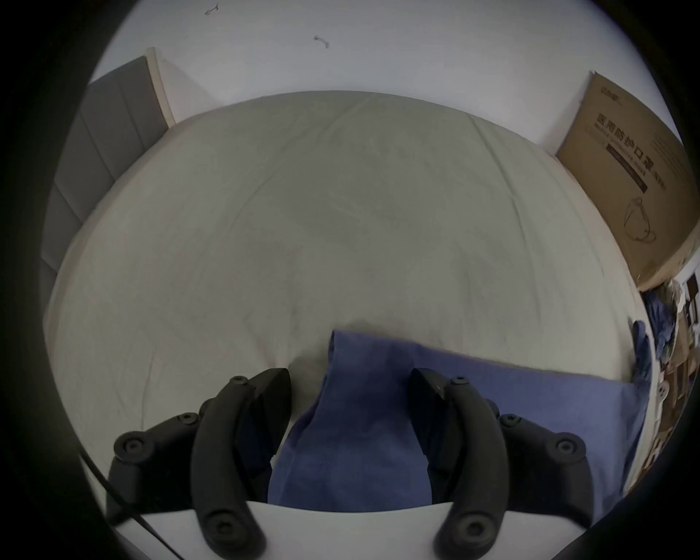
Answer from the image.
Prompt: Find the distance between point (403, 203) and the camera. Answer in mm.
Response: 167

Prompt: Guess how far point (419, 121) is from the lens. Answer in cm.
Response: 29.2

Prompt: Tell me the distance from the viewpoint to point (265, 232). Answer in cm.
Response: 14.6

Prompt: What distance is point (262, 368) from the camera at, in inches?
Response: 4.0

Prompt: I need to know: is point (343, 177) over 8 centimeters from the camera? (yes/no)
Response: yes

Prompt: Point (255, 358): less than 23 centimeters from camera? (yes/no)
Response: yes

